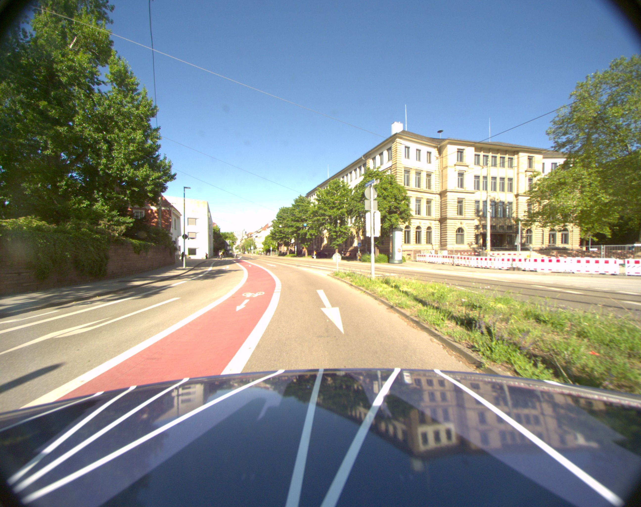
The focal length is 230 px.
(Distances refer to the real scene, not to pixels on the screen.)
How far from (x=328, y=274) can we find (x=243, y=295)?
6.84 meters

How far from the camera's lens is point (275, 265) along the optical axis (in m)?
26.8

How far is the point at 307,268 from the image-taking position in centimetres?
2160

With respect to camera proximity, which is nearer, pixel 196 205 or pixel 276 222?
pixel 196 205

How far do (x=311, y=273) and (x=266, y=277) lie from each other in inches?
139

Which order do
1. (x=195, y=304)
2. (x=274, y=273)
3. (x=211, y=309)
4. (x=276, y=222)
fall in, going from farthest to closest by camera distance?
(x=276, y=222) > (x=274, y=273) > (x=195, y=304) > (x=211, y=309)

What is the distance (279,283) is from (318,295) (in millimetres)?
4181

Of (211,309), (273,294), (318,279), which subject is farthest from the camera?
(318,279)

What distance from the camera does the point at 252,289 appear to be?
35.2 feet

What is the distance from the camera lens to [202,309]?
23.4 feet

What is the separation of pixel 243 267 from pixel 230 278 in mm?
9583

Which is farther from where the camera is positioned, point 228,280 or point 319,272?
point 319,272

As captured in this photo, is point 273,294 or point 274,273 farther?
point 274,273

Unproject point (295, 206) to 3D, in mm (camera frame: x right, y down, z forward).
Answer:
(-6483, -12335, 56506)

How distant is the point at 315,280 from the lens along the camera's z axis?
1296cm

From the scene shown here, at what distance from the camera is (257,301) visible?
8046 mm

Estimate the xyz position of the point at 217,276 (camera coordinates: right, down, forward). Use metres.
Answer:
(-8.06, 1.54, 17.31)

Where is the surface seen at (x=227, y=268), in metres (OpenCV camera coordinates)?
(-10.17, 1.33, 24.37)

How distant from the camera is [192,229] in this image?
51986 mm

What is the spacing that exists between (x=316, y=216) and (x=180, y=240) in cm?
3247

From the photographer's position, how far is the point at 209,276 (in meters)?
16.8

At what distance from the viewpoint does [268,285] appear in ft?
38.6

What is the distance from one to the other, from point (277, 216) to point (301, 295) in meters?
62.9
